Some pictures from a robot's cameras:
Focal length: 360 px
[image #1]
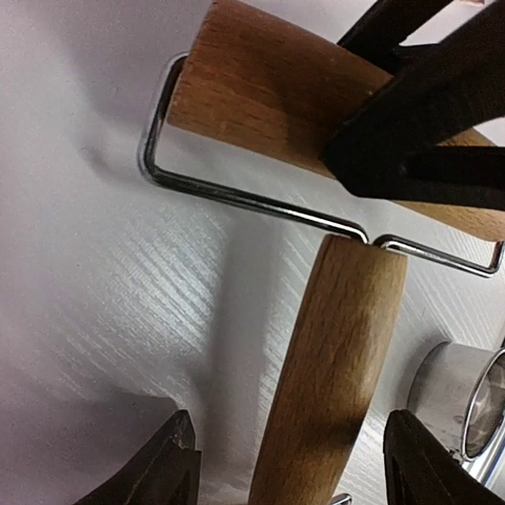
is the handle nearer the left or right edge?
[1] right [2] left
[1] right

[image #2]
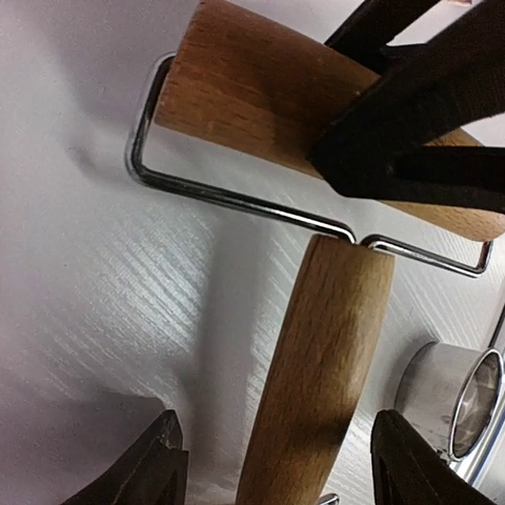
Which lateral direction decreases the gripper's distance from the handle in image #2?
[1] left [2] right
[2] right

